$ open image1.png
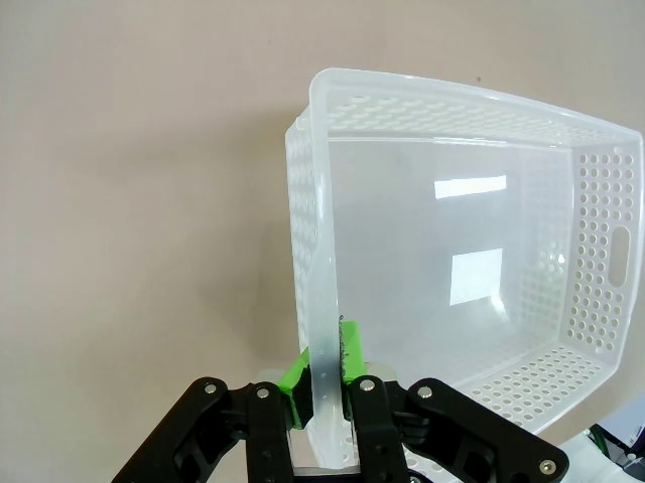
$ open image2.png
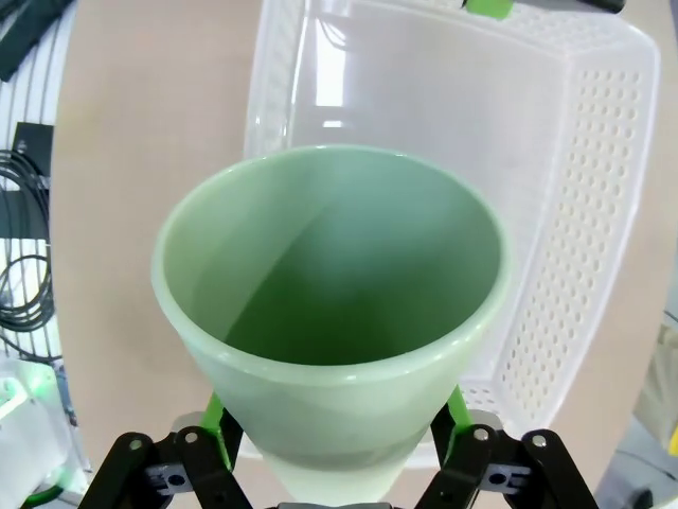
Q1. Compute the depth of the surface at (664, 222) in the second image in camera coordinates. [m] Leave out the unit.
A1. 0.294

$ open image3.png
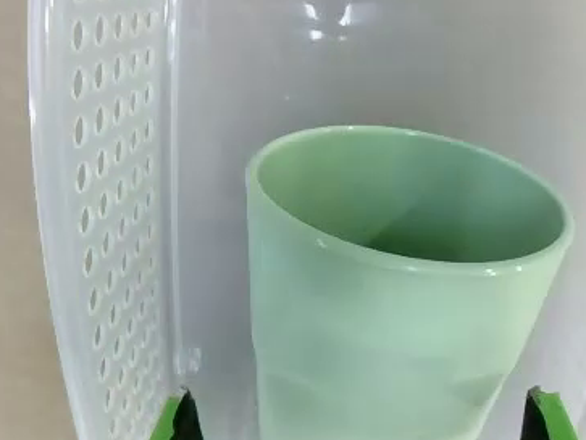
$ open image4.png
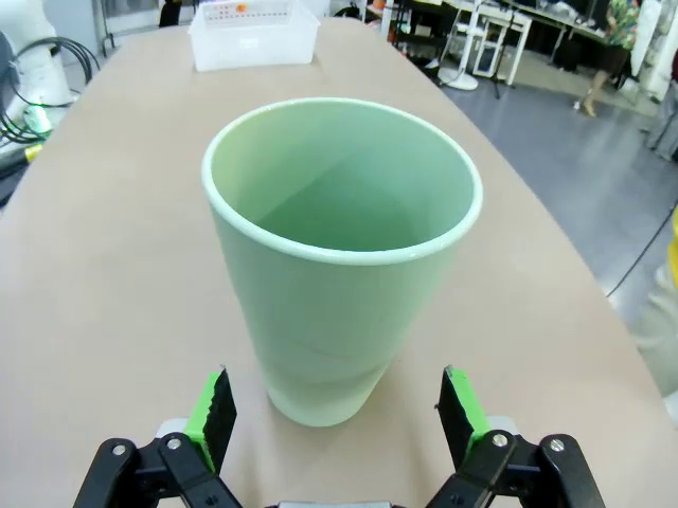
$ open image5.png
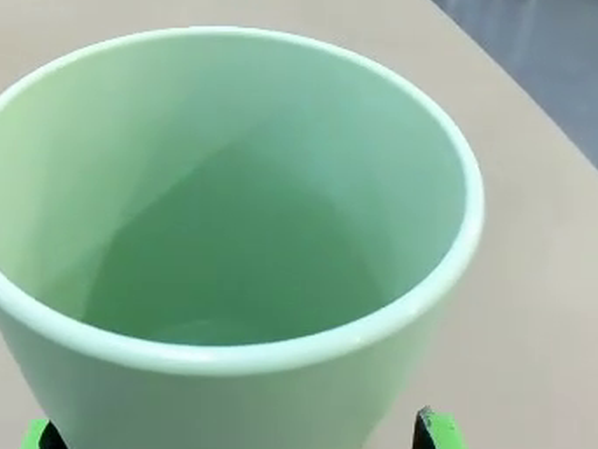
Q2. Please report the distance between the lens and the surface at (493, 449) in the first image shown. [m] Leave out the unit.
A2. 0.079

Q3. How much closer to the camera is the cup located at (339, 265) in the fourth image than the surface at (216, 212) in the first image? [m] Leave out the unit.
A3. 0.129

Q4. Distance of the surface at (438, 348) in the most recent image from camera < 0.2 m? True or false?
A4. False

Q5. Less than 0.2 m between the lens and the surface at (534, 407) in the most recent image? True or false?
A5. False

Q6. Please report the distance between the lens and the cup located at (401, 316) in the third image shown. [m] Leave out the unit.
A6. 0.124

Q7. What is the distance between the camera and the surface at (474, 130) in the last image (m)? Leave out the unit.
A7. 0.403

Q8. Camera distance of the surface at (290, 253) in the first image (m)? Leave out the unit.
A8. 0.240

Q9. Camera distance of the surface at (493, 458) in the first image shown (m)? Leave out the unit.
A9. 0.078

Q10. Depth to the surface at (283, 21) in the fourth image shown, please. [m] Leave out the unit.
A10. 0.729

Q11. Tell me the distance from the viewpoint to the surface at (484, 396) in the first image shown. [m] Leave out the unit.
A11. 0.257

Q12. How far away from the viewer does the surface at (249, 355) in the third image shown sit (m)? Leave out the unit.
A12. 0.249

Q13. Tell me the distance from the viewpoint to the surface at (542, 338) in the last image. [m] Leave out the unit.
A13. 0.281

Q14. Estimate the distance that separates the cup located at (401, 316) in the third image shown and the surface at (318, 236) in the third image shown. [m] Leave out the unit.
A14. 0.025

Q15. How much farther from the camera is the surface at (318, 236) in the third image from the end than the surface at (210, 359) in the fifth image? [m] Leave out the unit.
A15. 0.047

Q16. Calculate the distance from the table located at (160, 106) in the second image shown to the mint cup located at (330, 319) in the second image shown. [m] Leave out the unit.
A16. 0.193

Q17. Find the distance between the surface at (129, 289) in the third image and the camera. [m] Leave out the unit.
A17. 0.189

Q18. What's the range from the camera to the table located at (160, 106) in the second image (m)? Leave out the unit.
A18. 0.232

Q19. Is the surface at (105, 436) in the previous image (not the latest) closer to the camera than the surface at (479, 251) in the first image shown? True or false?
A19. True

